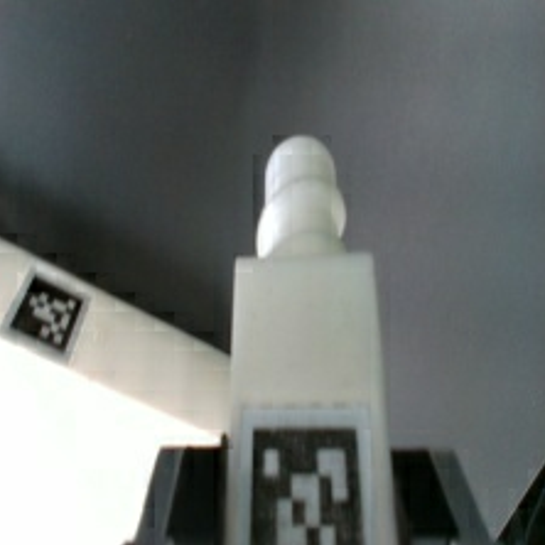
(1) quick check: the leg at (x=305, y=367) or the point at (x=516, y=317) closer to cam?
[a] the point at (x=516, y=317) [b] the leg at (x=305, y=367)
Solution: b
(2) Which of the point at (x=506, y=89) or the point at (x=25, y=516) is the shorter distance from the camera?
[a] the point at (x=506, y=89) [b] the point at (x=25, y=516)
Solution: a
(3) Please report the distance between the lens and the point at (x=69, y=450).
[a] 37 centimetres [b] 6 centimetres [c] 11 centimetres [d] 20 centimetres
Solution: d
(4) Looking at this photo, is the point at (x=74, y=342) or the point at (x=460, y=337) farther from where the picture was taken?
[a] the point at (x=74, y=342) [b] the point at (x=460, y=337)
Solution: b
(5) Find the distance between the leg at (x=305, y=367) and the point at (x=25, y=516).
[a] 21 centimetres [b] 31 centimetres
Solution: a
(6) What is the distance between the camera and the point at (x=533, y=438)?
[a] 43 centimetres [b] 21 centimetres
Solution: b
